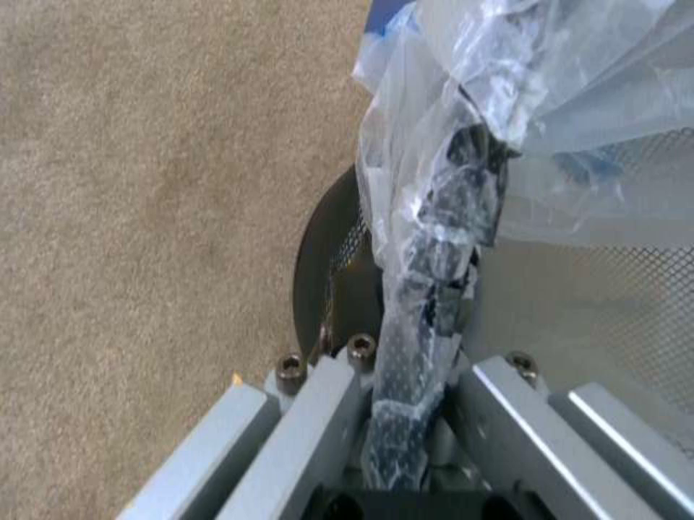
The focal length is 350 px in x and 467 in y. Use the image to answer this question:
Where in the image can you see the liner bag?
[434,238]

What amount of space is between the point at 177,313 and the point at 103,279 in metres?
0.08

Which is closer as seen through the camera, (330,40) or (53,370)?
(53,370)

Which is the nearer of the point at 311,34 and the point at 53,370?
the point at 53,370

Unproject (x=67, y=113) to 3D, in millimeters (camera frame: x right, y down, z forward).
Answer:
(-288, -115, 355)

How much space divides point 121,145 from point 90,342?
15.2 cm

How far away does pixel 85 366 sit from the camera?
33.4 centimetres

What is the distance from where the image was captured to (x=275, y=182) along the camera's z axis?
378 mm

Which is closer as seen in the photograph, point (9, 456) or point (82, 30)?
point (9, 456)

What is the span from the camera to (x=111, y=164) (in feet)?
1.17

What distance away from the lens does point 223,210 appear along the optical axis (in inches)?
14.49

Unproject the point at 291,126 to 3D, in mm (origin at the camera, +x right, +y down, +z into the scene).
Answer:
(-61, -112, 385)

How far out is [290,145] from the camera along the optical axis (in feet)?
1.26

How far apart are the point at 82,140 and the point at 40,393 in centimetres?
19.0

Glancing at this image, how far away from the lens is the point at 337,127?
39.2cm

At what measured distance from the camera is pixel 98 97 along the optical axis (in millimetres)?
360

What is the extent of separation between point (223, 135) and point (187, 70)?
0.07 m

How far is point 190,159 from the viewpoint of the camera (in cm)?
36.7
